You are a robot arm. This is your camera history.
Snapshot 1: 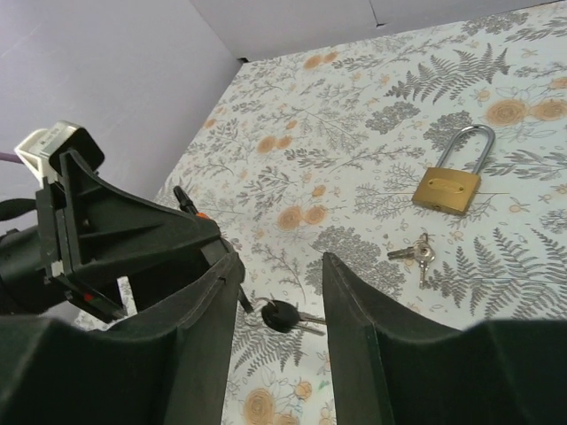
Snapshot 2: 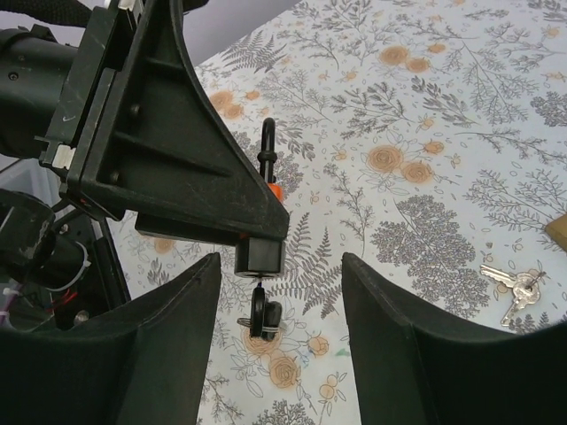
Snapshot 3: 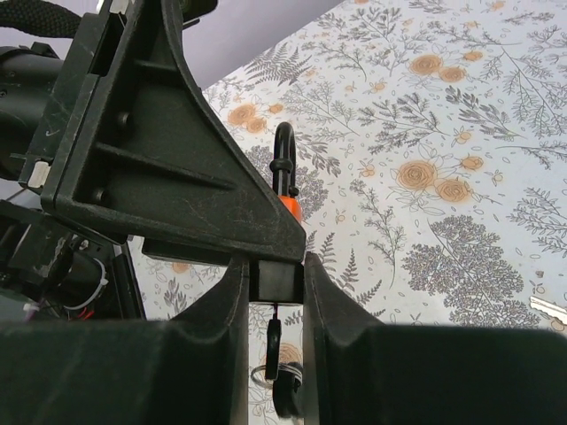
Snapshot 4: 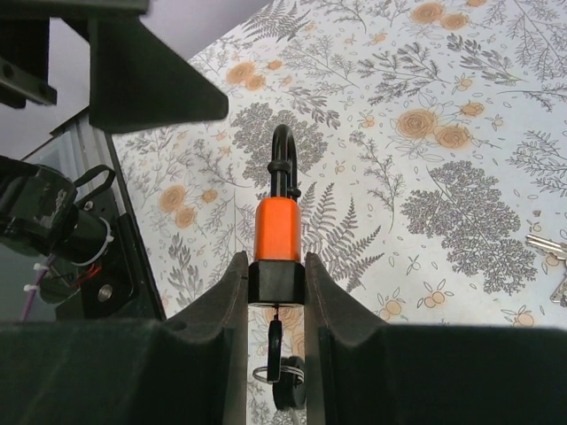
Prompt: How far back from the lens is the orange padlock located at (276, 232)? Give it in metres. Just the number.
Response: 0.13

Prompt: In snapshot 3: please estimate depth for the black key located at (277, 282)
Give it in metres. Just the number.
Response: 0.11

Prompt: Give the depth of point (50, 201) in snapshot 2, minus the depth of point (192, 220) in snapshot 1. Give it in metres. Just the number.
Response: 0.31

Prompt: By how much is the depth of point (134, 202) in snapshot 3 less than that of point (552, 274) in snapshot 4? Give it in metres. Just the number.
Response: 0.14

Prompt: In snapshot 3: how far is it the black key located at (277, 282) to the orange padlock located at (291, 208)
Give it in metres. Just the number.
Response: 0.04

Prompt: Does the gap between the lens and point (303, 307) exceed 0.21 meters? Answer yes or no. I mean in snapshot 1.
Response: Yes

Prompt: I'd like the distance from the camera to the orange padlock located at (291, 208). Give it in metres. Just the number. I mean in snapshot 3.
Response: 0.14

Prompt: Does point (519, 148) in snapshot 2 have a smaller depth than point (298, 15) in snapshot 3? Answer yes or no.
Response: Yes

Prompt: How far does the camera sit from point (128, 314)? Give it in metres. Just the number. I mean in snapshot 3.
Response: 0.39

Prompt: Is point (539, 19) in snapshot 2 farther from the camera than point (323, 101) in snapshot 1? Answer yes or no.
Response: No

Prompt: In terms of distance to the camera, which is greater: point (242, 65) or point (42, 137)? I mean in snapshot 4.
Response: point (42, 137)

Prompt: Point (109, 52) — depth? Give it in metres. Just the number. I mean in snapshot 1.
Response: 0.67

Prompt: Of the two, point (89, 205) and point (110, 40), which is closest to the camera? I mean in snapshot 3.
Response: point (89, 205)

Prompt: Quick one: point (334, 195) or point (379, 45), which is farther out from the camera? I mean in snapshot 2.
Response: point (379, 45)

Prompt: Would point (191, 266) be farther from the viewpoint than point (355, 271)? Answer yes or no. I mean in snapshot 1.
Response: No

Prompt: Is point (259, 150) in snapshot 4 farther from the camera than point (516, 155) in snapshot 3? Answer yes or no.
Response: Yes

